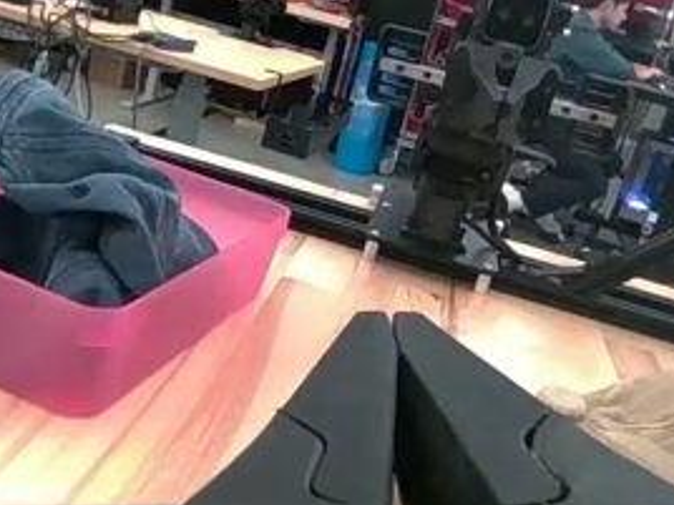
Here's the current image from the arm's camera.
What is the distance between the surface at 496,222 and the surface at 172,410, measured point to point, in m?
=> 0.426 m
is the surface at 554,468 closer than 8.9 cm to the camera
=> Yep
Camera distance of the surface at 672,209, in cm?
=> 417.5 cm
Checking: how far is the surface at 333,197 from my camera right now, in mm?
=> 854 mm
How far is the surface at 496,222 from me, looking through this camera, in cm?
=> 78.0 cm
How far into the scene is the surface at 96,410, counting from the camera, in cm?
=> 42.5 cm
